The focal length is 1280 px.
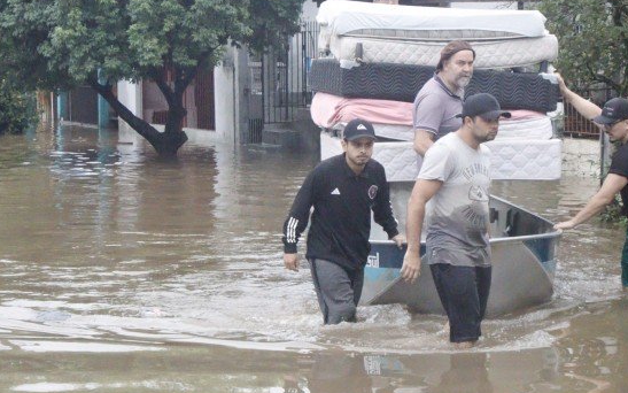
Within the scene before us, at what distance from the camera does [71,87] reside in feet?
78.9

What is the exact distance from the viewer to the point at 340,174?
861cm

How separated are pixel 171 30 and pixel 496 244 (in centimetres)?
1408

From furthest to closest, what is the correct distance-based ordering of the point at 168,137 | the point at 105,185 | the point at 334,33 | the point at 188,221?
the point at 168,137, the point at 105,185, the point at 188,221, the point at 334,33

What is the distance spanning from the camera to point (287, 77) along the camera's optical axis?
87.2ft

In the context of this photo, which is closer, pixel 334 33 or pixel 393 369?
pixel 393 369

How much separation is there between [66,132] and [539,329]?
76.9 feet

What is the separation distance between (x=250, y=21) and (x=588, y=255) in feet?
39.7

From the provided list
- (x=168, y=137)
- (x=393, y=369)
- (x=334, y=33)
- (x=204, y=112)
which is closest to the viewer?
(x=393, y=369)

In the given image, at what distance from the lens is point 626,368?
7975 millimetres

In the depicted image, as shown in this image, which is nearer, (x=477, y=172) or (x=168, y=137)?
(x=477, y=172)

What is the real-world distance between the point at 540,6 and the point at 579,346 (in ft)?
18.3

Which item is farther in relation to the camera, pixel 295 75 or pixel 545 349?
pixel 295 75

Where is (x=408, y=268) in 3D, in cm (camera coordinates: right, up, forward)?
(61, -46, 824)

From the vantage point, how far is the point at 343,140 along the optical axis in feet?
28.3

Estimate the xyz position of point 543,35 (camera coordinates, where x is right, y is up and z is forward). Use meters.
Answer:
(1.89, 1.33, 10.55)

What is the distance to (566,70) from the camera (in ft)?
44.0

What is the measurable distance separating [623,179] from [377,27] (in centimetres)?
224

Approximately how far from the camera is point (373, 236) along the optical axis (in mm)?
10727

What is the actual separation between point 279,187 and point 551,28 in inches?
257

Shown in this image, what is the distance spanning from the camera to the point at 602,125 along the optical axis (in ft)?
31.0

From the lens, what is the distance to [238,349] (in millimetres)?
8501

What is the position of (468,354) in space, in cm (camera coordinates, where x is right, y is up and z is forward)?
(100, -102, 828)
